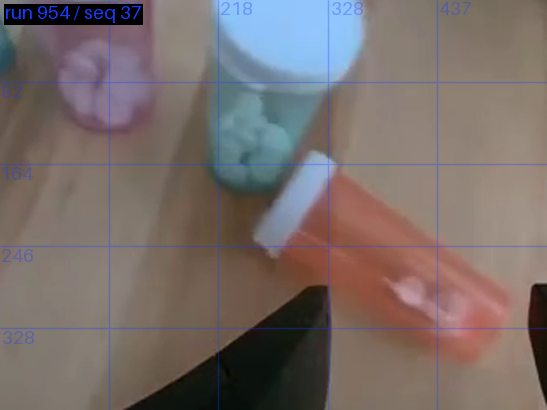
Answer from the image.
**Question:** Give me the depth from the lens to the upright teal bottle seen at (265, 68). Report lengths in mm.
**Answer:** ~92 millimeters

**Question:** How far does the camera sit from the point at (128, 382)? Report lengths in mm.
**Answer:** ~129 millimeters

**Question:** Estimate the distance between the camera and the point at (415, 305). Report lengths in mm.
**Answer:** ~136 millimeters

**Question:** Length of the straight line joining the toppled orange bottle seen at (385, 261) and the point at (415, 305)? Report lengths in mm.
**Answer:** ~14 millimeters

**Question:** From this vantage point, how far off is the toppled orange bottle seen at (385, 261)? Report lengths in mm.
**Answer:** ~137 millimeters

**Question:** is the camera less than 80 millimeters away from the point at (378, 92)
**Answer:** No

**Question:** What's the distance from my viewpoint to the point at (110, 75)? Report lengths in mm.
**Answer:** ~128 millimeters

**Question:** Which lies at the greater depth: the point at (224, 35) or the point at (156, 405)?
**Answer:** The point at (224, 35)

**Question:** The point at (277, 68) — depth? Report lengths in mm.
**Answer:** ~92 millimeters

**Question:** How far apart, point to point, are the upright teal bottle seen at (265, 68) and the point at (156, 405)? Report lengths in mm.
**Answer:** ~54 millimeters

